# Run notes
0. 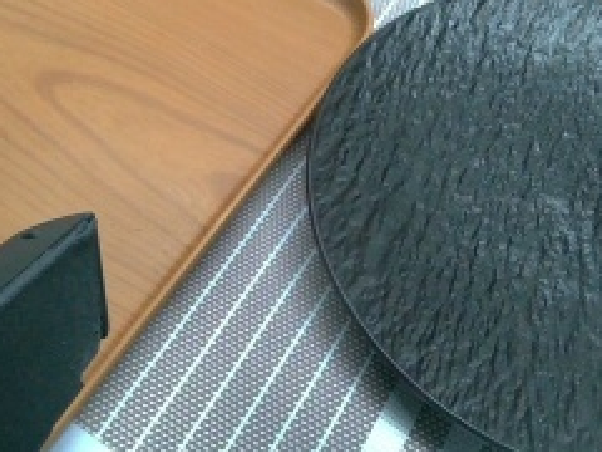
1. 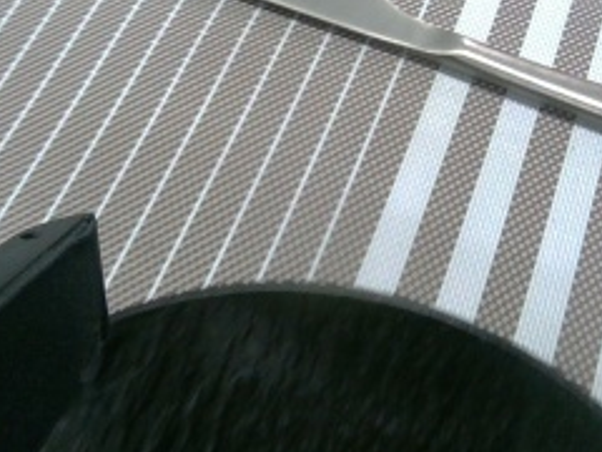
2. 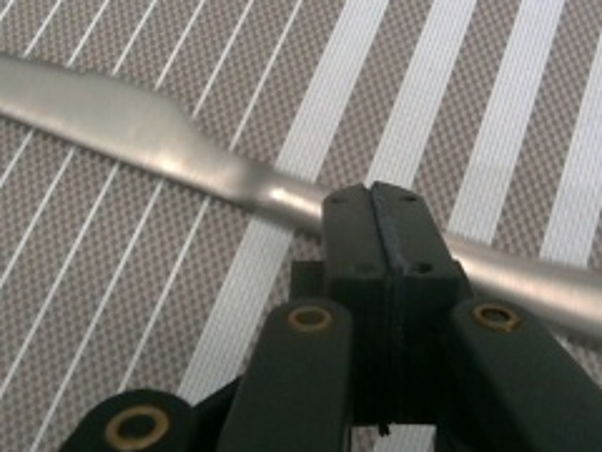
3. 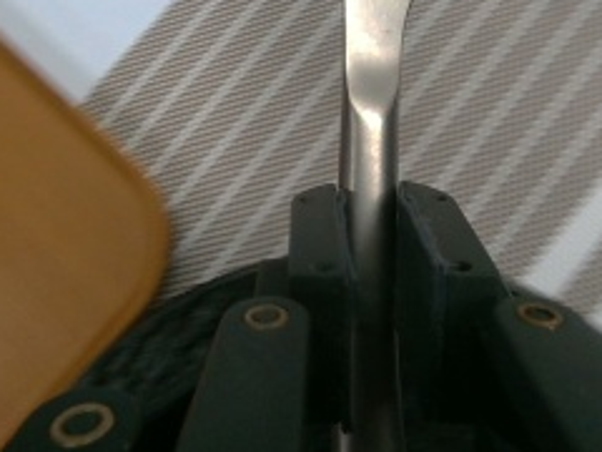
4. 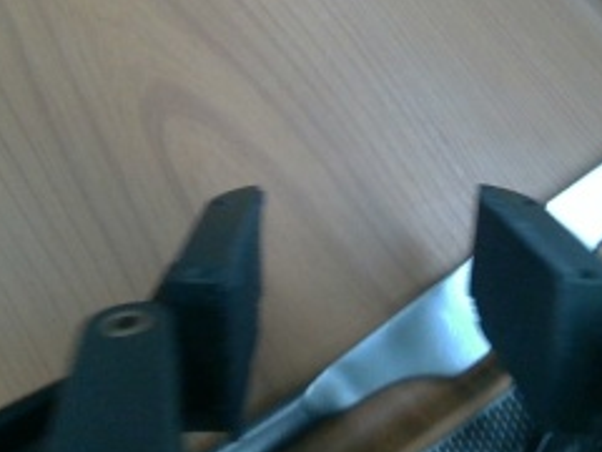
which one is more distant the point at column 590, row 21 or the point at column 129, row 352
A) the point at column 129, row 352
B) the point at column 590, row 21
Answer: B
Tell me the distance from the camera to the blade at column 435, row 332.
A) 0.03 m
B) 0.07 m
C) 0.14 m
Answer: C
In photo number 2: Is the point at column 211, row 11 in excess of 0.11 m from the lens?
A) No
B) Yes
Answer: B
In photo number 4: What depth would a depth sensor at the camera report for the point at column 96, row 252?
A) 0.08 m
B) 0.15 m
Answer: B
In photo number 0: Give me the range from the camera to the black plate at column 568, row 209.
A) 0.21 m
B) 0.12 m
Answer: A
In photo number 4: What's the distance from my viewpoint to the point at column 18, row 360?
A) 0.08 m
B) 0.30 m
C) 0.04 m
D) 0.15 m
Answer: D
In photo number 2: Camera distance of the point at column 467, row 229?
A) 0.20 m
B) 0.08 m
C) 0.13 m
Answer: C
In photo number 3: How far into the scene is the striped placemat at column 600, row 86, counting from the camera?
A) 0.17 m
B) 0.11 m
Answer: A
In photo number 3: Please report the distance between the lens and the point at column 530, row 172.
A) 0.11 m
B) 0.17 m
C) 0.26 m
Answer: B
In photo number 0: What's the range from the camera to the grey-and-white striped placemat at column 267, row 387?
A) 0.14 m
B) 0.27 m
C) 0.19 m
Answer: C
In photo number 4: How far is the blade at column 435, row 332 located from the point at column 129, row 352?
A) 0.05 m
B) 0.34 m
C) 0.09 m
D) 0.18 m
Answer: C
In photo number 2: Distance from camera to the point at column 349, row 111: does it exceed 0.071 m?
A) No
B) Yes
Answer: B
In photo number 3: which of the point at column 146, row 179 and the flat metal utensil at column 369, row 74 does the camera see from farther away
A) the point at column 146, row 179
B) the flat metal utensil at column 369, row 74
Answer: A
